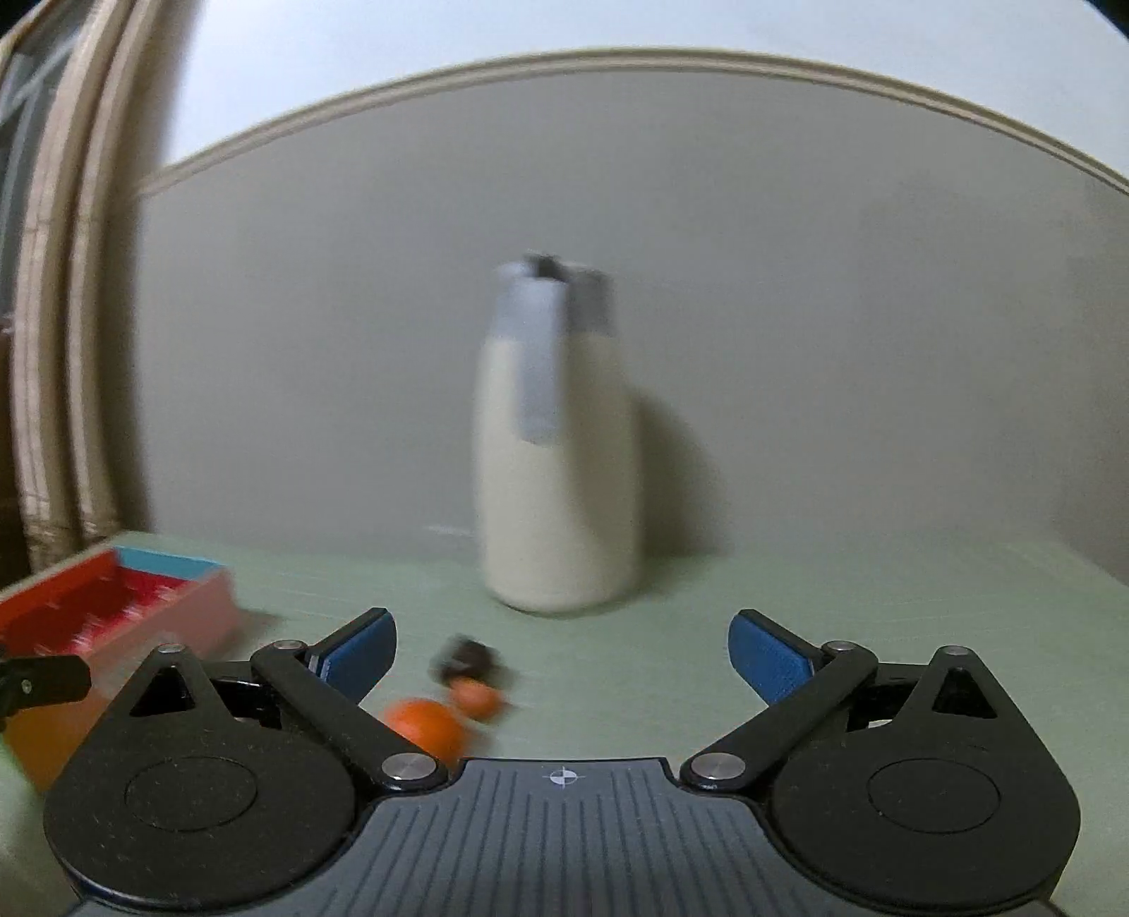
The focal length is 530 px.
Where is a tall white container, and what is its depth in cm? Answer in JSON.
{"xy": [554, 412], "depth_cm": 31.4}
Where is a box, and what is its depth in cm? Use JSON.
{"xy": [115, 603], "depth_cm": 35.1}
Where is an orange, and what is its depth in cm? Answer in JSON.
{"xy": [421, 721], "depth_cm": 22.2}
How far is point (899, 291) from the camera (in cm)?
43.6
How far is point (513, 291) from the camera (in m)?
0.357
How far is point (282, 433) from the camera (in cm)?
57.1
